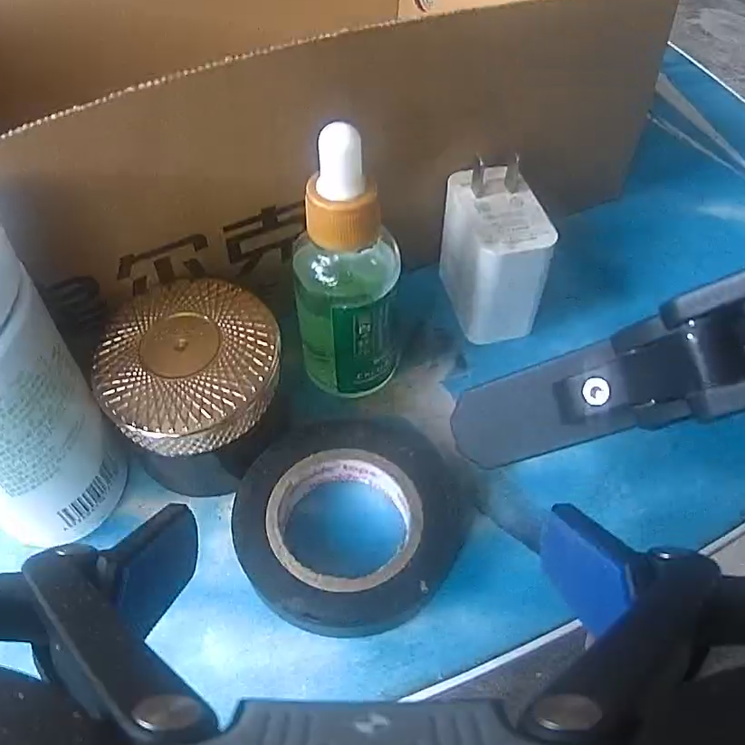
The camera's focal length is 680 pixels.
Operator: After rotating the photo 90 degrees counterclockwise, is the green dropper bottle at x=348, y=278 lower or higher than the gold-lidded black jar?
Robot: Higher
Operator: Which way, left or right, would the gold-lidded black jar travel in the picture if someone kicked it straight away from the green dropper bottle at x=348, y=278?
Robot: Left
Operator: Does dragging the white charger plug rightward take it away from the middle of the image?
Robot: Yes
